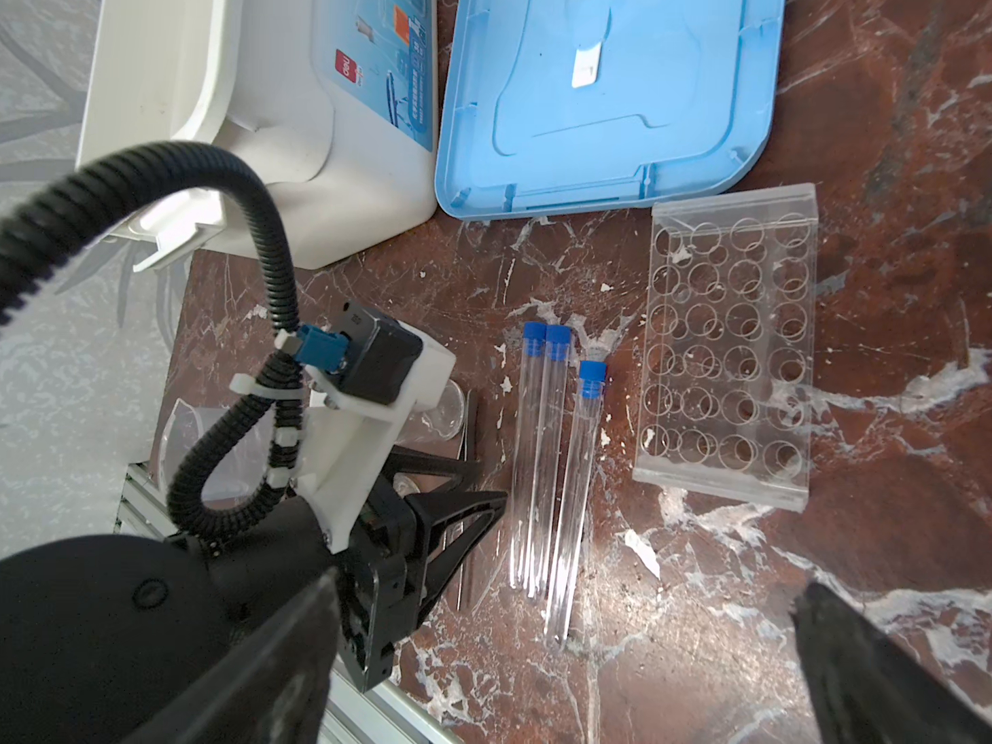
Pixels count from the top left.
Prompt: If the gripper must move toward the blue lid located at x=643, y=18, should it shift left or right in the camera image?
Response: right

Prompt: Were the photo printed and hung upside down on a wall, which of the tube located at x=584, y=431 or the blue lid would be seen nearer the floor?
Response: the blue lid

